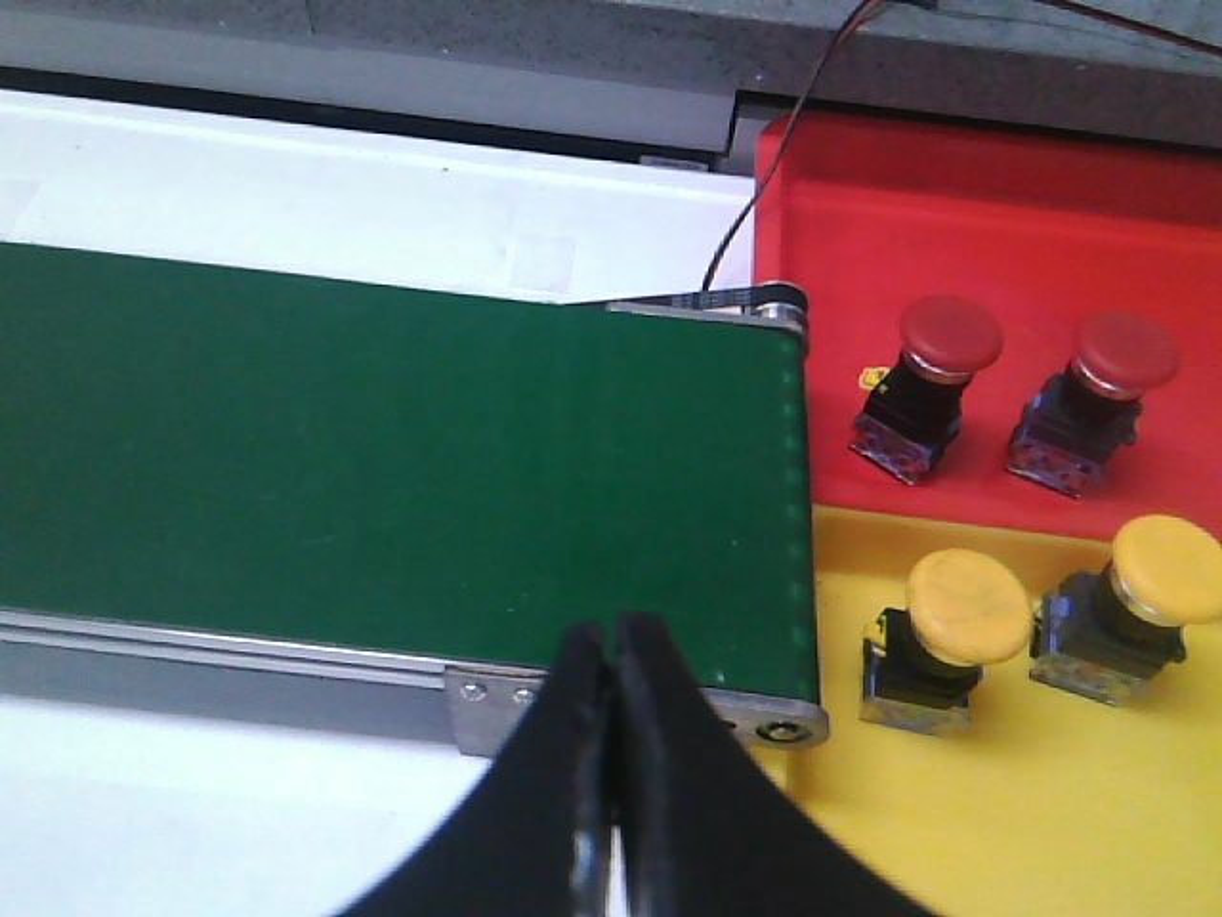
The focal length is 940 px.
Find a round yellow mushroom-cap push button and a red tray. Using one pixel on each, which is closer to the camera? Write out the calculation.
Round yellow mushroom-cap push button: at (969, 606), depth ≈ 28.7 cm
Red tray: at (884, 211), depth ≈ 51.7 cm
Depths: 28.7 < 51.7
Answer: round yellow mushroom-cap push button
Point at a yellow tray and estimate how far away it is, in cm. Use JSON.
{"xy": [1075, 807], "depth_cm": 32.8}
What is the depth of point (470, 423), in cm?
32.8
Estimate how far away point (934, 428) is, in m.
0.381
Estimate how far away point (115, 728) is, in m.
0.328
